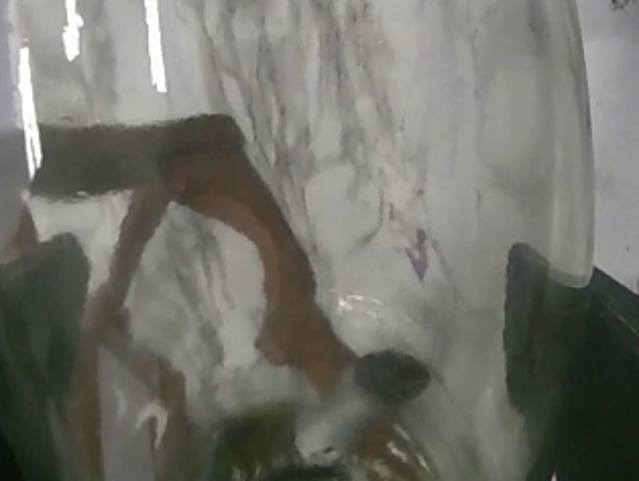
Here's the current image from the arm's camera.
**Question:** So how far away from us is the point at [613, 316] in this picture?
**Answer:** 10.4 centimetres

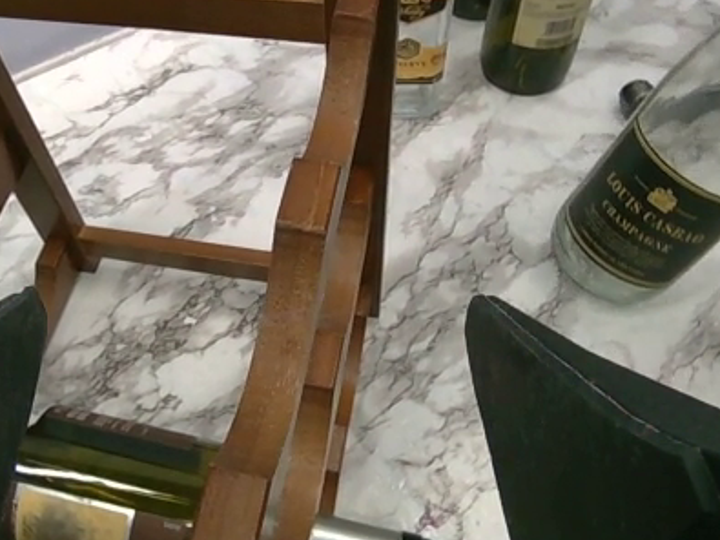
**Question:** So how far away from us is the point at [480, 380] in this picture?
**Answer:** 14.5 centimetres

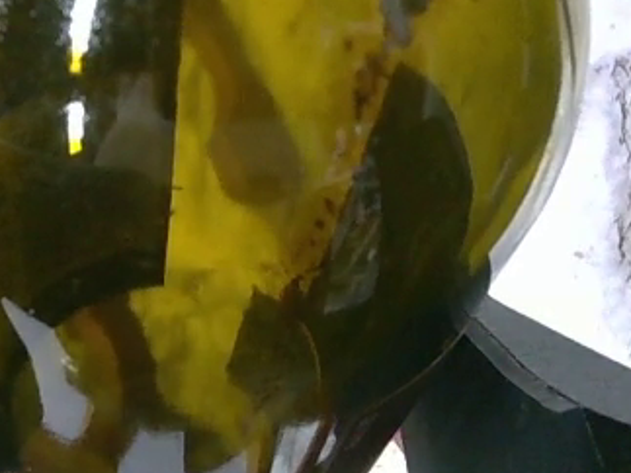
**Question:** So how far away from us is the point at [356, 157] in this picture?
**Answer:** 6.4 centimetres

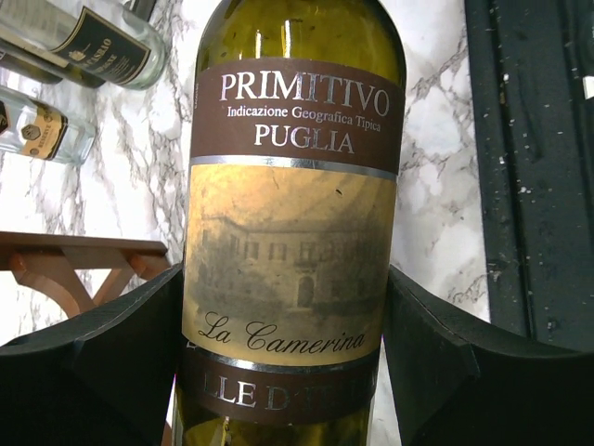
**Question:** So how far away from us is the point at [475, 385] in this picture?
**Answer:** 6.4 centimetres

